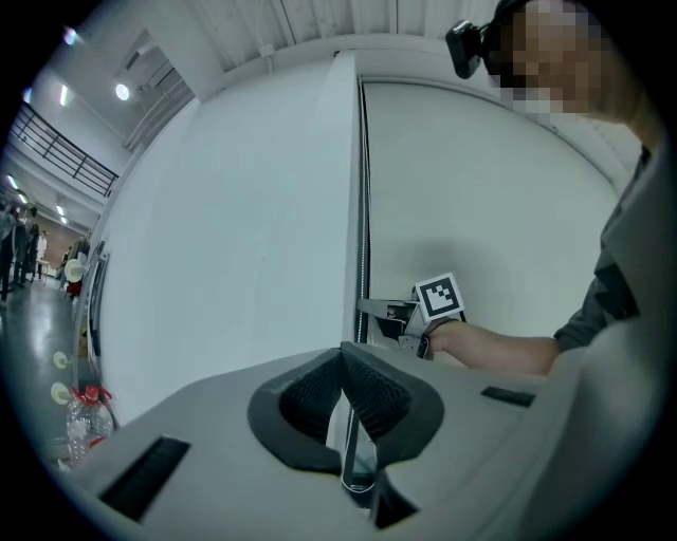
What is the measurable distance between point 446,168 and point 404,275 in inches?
15.05

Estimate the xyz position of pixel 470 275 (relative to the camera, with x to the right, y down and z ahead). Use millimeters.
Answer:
(314, 13, 318)

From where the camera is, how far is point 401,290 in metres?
0.339

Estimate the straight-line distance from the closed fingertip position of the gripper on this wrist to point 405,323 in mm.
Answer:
209

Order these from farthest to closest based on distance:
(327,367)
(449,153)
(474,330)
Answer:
(449,153), (474,330), (327,367)

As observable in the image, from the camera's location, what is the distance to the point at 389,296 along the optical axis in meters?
0.340

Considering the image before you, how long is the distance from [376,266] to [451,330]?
202mm

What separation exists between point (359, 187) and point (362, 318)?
13.51 inches

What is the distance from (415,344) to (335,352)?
0.237m

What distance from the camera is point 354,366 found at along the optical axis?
0.275 ft

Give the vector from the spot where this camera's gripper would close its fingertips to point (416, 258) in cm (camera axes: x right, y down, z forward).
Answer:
(17.2, -8.0, 23.9)

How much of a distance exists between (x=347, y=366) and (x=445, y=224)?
16.34 inches

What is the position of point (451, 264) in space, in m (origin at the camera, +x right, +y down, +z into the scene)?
(0.265, -0.012, 0.332)

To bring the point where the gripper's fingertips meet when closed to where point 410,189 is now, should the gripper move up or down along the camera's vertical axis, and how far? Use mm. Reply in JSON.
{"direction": "up", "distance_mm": 276}

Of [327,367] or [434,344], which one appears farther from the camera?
[434,344]

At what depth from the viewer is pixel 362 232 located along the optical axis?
0.382 m

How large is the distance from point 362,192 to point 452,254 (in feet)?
0.923

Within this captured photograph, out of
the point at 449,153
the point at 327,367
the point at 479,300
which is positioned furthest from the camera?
the point at 449,153

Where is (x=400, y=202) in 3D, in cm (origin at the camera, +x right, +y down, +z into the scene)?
(16.2, -17.9, 38.8)

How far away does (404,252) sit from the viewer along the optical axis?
1.171 ft

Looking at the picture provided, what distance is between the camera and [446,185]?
37.9cm

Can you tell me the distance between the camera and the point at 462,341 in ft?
0.715

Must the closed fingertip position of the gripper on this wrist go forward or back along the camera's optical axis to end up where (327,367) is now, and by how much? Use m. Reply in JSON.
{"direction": "back", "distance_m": 0.028}

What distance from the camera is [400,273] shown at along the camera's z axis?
1.140ft

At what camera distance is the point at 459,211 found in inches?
14.01

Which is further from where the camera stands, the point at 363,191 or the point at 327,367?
the point at 363,191

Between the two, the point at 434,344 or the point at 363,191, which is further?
the point at 363,191
